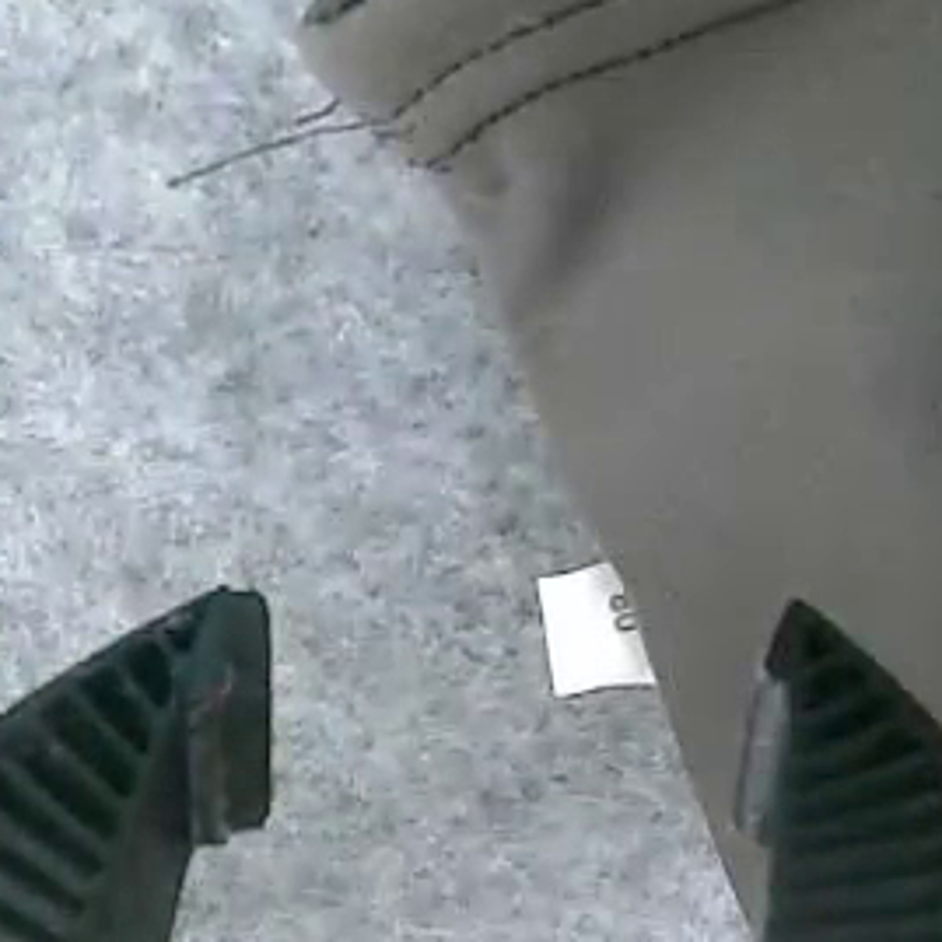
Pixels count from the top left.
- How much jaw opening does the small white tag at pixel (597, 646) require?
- 1.0 cm
